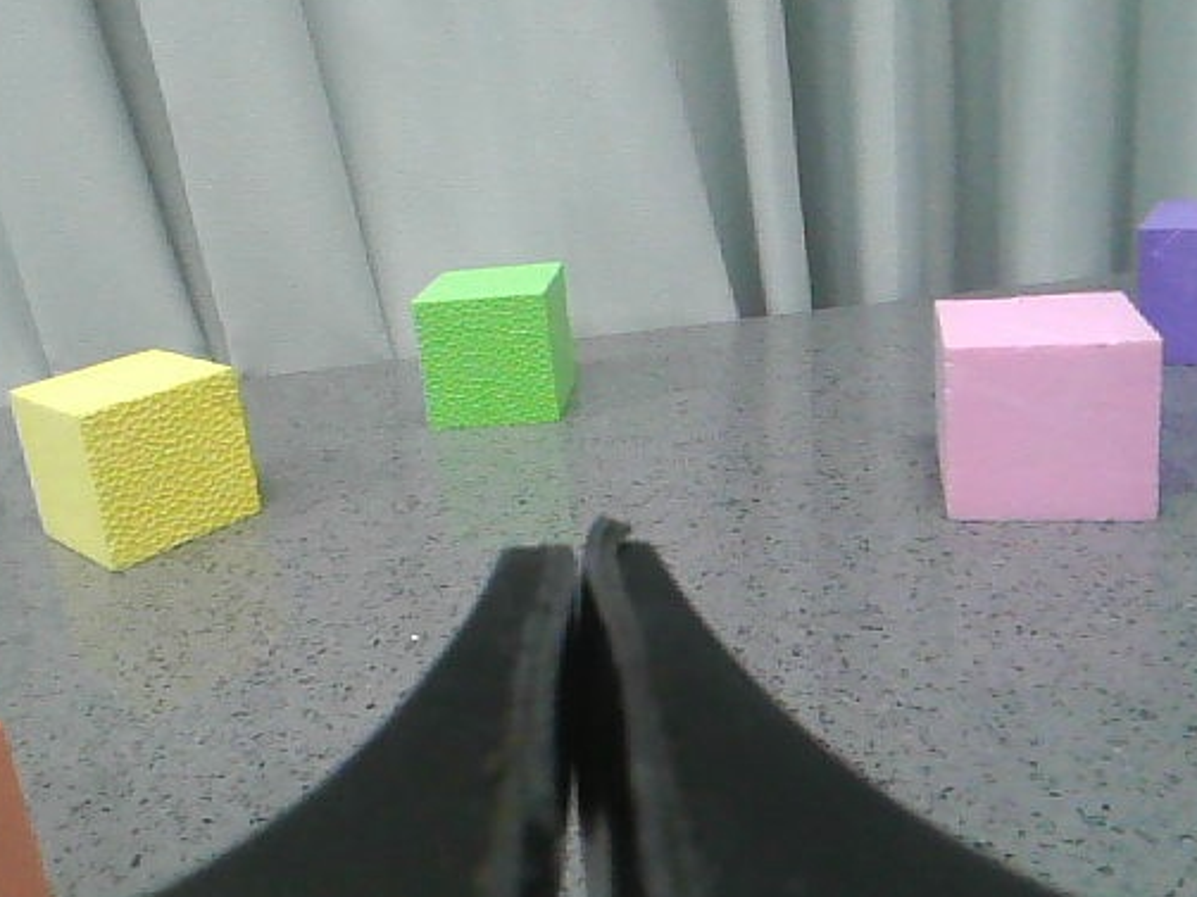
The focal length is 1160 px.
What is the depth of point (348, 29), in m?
0.622
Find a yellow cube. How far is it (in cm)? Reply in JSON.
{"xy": [136, 448], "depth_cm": 41.8}
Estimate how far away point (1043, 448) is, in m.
0.369
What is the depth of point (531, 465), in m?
0.472
